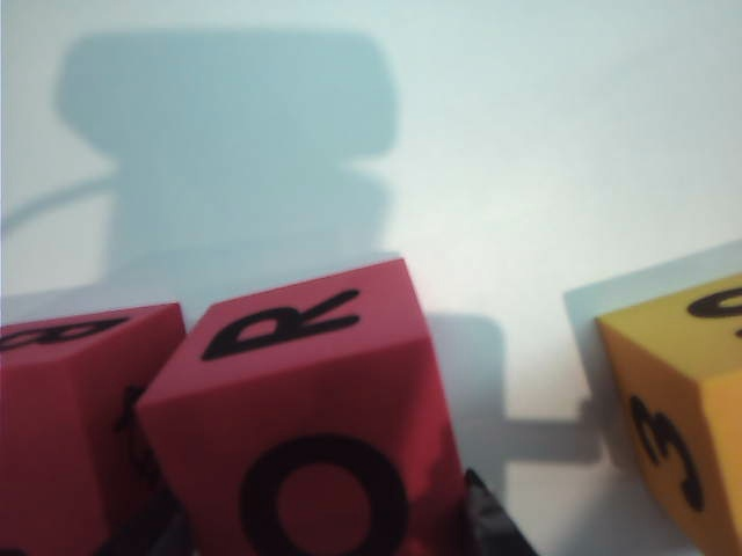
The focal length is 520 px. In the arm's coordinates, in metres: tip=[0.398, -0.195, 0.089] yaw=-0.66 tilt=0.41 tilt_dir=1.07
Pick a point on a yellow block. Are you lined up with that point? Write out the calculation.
Yellow block: at (674, 346)
Spot straight below the gripper: (329, 490)
Gap right in the image ≈ 0.067 m
Gap up in the image ≈ 0.025 m
Image right, in the arm's axes = (cos(yaw), sin(yaw)) = (cos(-0.66), sin(-0.66)) = (0.790, -0.613)
Image up, in the arm's axes = (-sin(yaw), cos(yaw)) = (0.613, 0.790)
Move = gap right * image right + gap up * image up = 0.067 * (0.790, -0.613) + 0.025 * (0.613, 0.790) = (0.068, -0.021) m
Target = tip + move = (0.398, -0.195) + (0.068, -0.021) = (0.466, -0.216) m
Length of the move = sqrt(0.068^2 + (-0.021)^2) = 0.071 m
Lined up (within 0.02 m)? 0.071 >= 0.02, so no
